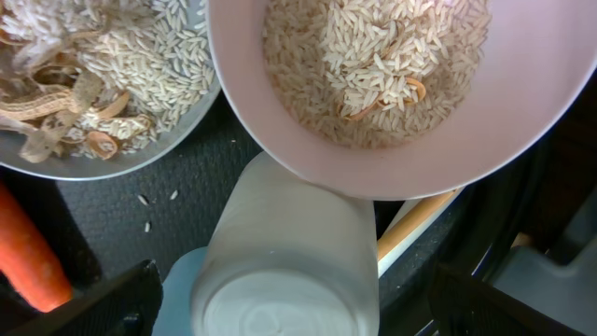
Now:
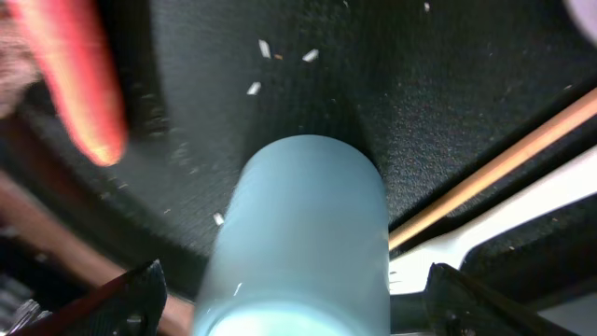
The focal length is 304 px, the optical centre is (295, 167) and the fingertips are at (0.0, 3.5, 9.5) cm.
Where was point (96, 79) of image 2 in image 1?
[31, 260]
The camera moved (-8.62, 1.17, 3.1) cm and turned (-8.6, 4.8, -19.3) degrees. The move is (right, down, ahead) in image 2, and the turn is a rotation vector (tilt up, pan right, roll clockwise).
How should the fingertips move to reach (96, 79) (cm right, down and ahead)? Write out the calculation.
Match in image 1: (31, 260)
Lens distortion: small
Corrected for the turn = (31, 260) rotated by (8.6, -4.8, 19.3) degrees = (-23, 116)
Disparity in x = -23 - 96 = -119 px
Pixels from centre = -23 - 295 = -318 px
Depth = (focal length × move right - pixels from centre × move ahead) / disparity = (304 × (-8.62) - (-318) × 3.1) / (-119) = (-2620.48 - (-985.8)) / (-119) = -1634.68 / (-119) = 13.7 cm
Right of the camera = (x - centre x) × depth / focal length = (96 - 295) × 13.7 / 304 = -9.0 cm
Down from the camera = (y - centre y) × depth / focal length = (79 - 167) × 13.7 / 304 = -4.0 cm
From the fingertips = (right, down, depth) - fingertips = (-9.0, -4.0, 13.7) - (0.0, 3.5, 9.5) = (-9.0, -7.5, 4.2) cm
If I closed now, would that point be between the fingertips? no
